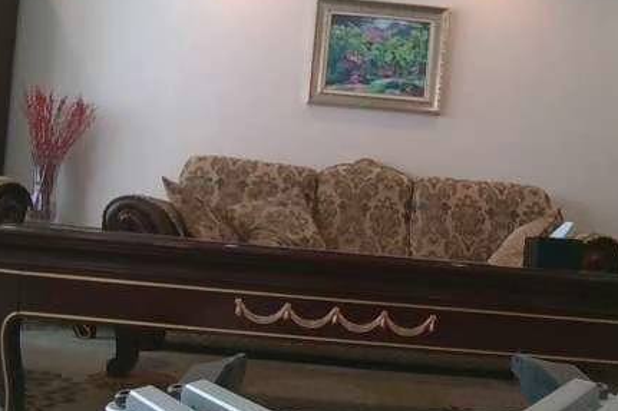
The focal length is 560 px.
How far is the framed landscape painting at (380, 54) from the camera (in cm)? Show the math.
Actual span ~ 79.3 cm
Edge pixels: (315, 49), (446, 61)
Apparent span = sqrt((446 - 315)**2 + (61 - 49)**2) = 132 px
Distance from the camera = focal length * actual span / apparent span = 560 * 79.3 / 132 = 336.4 cm
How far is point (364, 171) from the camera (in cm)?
313.9
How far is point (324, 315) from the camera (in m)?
1.27
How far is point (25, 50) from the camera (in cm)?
338.1
